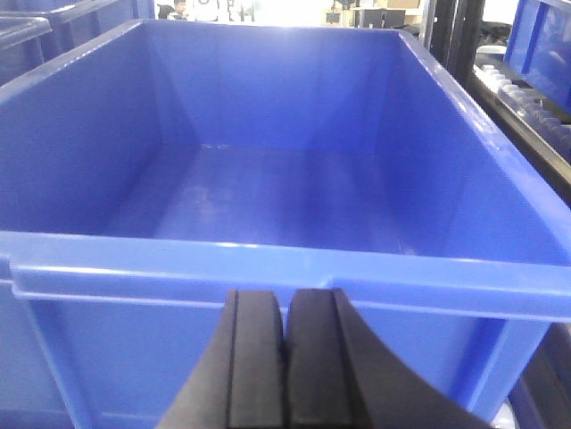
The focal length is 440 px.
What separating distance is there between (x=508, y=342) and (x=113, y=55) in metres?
0.458

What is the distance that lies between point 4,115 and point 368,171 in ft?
1.369

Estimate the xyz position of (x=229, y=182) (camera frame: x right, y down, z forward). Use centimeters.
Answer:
(-7.1, -2.2, 55.6)

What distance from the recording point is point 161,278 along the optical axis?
0.173m

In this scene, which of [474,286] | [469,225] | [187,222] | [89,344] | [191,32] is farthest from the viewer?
[191,32]

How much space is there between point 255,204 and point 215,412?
0.446 metres

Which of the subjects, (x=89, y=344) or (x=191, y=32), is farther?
(x=191, y=32)

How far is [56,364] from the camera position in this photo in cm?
21.2

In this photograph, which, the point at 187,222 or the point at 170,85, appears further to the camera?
the point at 170,85

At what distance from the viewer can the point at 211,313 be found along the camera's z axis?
0.193 m

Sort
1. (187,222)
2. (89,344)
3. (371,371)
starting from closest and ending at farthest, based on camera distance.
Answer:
(371,371) → (89,344) → (187,222)

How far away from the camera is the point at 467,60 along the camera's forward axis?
91.6 centimetres

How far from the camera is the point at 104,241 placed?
188 millimetres

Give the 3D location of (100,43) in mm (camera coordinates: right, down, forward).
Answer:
(-192, -163, 461)

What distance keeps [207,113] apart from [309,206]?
0.720 ft

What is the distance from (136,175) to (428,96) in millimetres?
354

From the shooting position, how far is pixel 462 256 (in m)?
0.303

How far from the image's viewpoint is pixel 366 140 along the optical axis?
24.83 inches

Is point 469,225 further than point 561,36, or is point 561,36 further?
point 561,36

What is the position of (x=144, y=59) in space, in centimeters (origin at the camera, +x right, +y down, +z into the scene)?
(-18.1, -18.0, 56.6)

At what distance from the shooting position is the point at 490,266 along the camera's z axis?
0.180 m

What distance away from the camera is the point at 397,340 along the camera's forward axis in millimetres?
205

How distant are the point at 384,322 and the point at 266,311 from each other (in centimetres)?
11.4
